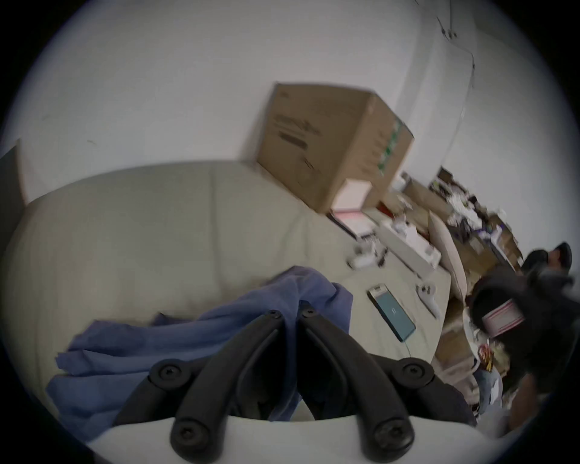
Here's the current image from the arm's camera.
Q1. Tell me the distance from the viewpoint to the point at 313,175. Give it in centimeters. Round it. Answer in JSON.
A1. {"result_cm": 63}

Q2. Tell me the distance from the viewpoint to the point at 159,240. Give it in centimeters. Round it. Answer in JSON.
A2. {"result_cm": 32}

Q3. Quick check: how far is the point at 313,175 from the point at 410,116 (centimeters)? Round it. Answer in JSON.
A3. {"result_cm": 180}

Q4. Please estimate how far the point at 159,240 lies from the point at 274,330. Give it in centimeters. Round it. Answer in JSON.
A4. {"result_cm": 39}

